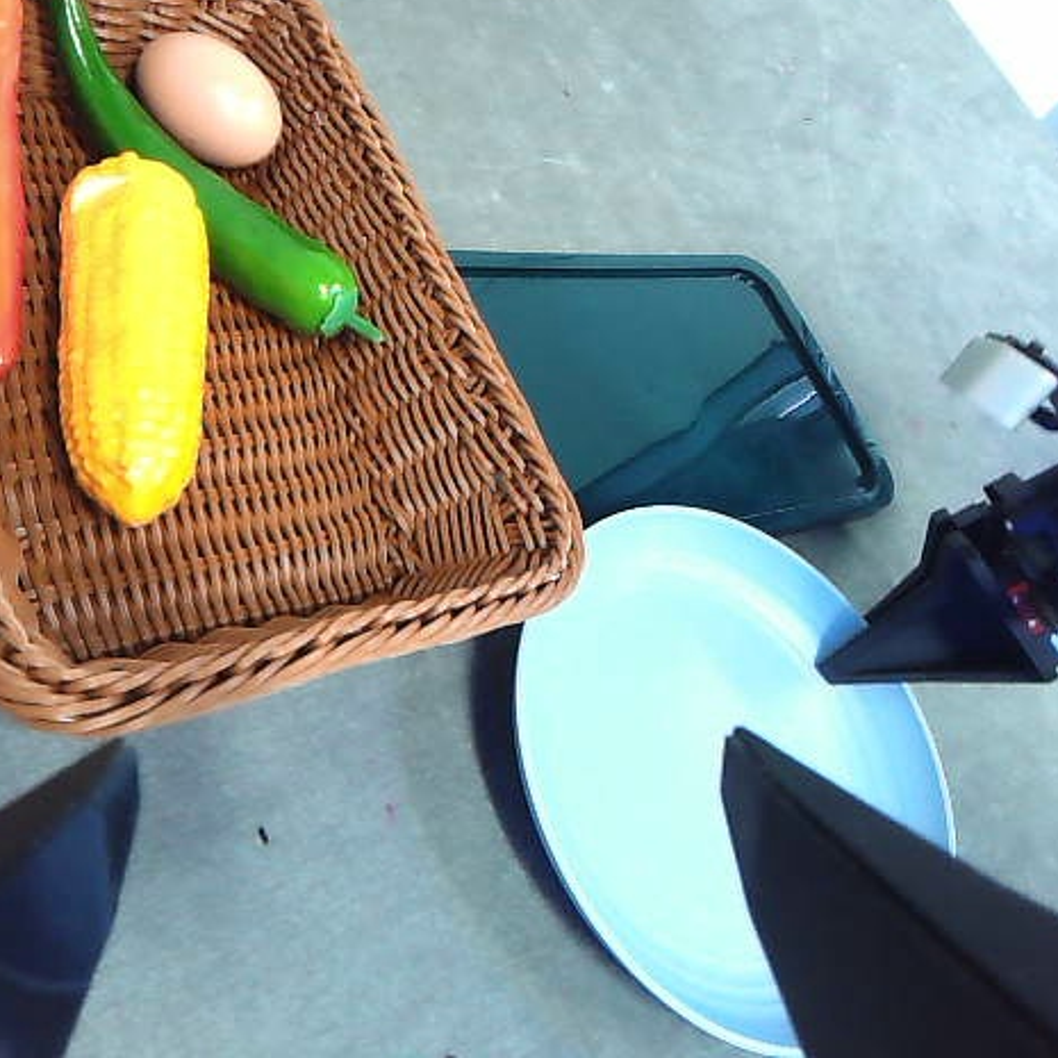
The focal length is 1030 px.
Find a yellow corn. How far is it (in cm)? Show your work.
Location: (133, 331)
Endpoints: (60, 338), (206, 341)
Span in the image = √((206 - 60)² + (341 - 338)²) = 146 px
Real span ≈ 4.3 cm
Depth = focal length · real span / span in the image = 1030 · 4.3 / 146 = 30.3 cm
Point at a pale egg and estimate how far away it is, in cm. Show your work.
Location: (205, 96)
Endpoints: (175, 135), (246, 58)
Span in the image = √((246 - 175)² + (135 - 58)²) = 105 px
Real span ≈ 4.2 cm
Depth = focal length · real span / span in the image = 1030 · 4.2 / 105 = 41.2 cm
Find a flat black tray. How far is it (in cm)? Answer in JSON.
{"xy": [670, 387], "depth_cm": 50.7}
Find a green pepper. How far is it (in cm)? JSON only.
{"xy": [215, 192], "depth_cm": 37.9}
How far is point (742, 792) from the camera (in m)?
0.11
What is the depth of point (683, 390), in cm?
51.1
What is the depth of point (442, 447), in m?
0.37
